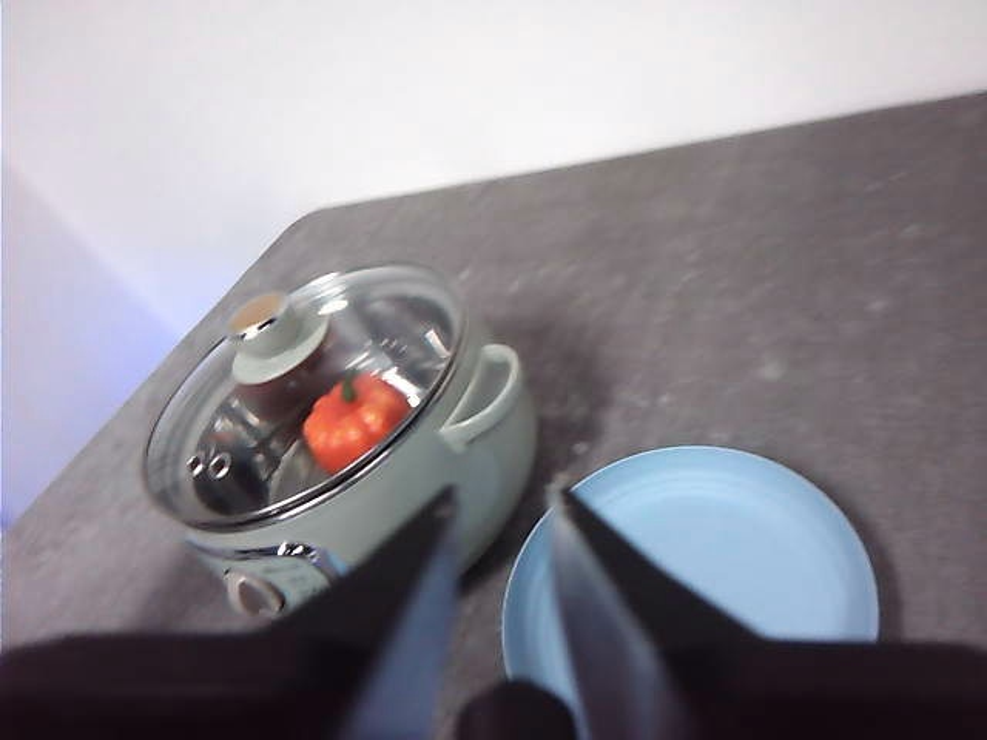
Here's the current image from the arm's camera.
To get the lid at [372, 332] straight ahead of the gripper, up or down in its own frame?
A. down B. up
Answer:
A.
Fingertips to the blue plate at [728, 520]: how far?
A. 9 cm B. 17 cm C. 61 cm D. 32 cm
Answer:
D.
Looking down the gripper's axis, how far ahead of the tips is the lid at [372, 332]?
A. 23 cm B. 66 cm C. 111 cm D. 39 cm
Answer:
D.
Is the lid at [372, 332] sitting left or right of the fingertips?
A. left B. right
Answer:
A.
